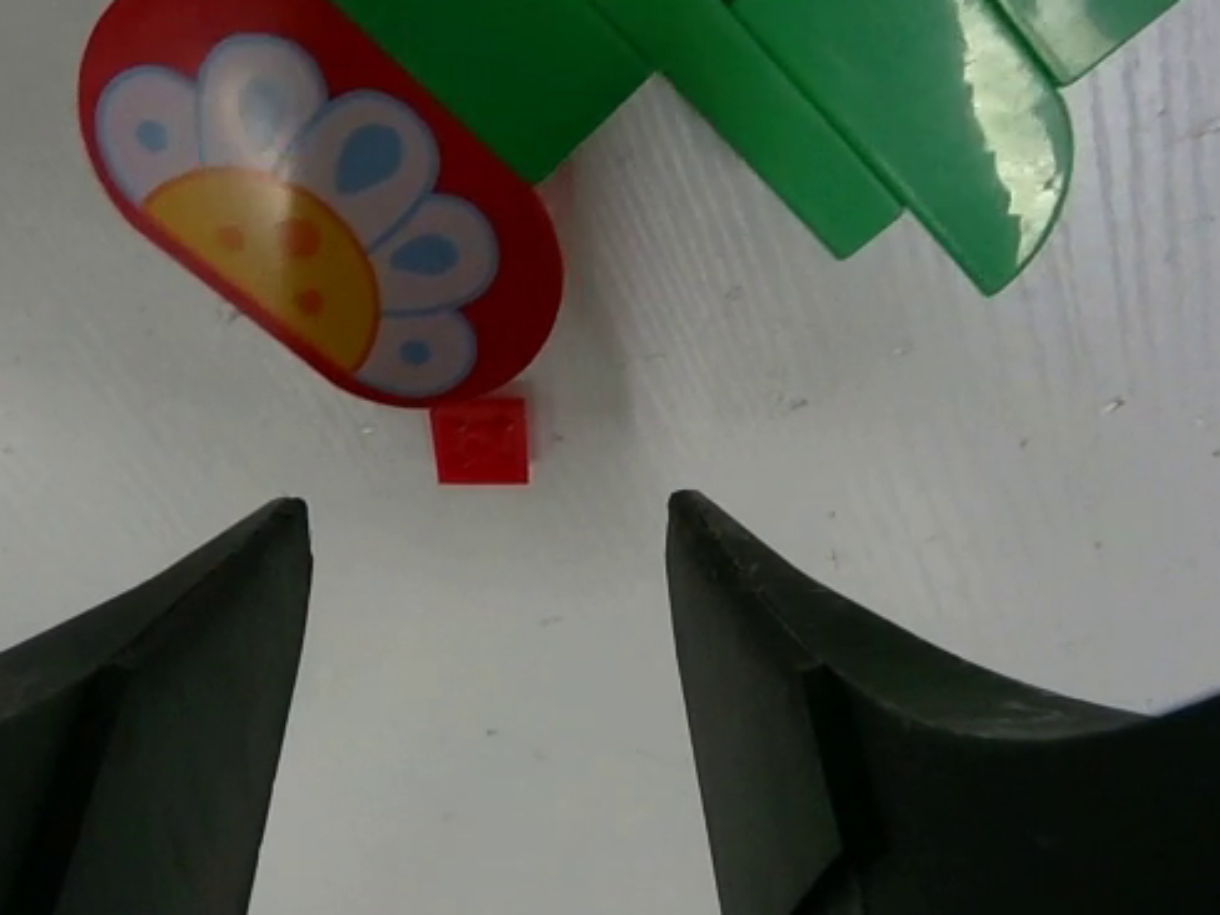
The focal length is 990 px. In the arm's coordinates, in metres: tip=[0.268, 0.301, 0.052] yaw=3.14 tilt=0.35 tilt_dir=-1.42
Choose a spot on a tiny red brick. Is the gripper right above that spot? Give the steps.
Tiny red brick: pixel (480, 436)
Going straight down, the gripper lands at: (498, 435)
Offset right in the image ≈ -0.003 m
Offset up in the image ≈ -0.001 m
Image right, in the arm's axes = (cos(yaw), sin(yaw)) = (cos(3.14), sin(3.14)) = (-1.000, 0.002)
Image up, in the arm's axes = (-sin(yaw), cos(yaw)) = (-0.002, -1.000)
Move = offset right × image right + offset up × image up = -0.003 × (-1.000, 0.002) + (-0.001) × (-0.002, -1.000) = (0.003, 0.001) m
Goal = tip + move = (0.268, 0.301) + (0.003, 0.001) = (0.271, 0.302) m
Length of the move = √(0.003² + 0.001²) = 0.003 m
Lined up (within 0.02 m)? 0.003 < 0.02, so yes
